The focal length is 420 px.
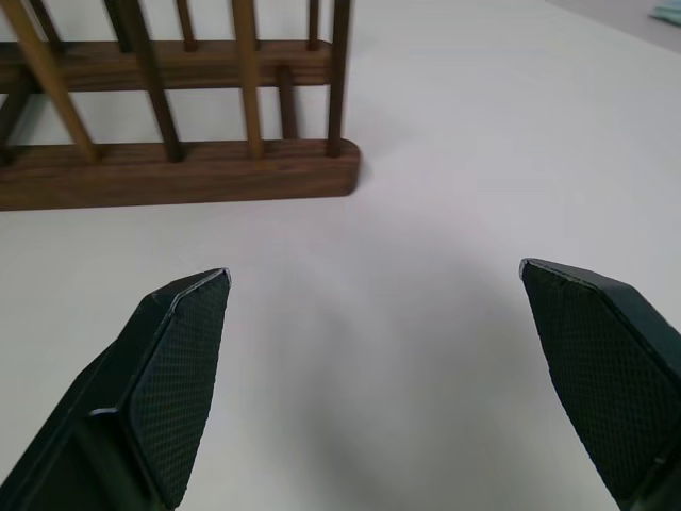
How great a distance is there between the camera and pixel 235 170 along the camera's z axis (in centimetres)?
19.9

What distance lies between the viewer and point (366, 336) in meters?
0.163

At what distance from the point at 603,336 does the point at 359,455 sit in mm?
93

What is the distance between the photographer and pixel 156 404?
6.4 centimetres

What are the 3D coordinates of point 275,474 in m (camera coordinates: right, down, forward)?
(-0.019, 0.069, 0.131)

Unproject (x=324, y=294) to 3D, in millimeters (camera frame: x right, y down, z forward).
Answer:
(-5, 16, 177)

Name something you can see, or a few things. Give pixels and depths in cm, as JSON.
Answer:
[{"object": "rack", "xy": [182, 171], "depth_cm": 19.6}]

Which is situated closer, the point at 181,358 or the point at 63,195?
the point at 181,358

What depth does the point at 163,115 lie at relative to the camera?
0.177 m

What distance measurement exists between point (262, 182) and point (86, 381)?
6.14 inches

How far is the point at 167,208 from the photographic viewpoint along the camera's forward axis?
0.209 metres

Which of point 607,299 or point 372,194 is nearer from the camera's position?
point 607,299

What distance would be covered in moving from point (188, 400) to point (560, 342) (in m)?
0.074

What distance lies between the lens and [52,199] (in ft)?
0.654

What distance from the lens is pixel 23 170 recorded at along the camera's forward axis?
0.625 ft

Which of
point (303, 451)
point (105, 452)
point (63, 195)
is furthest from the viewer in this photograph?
point (63, 195)

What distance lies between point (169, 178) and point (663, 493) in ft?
0.648

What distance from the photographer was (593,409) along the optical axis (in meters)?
0.075
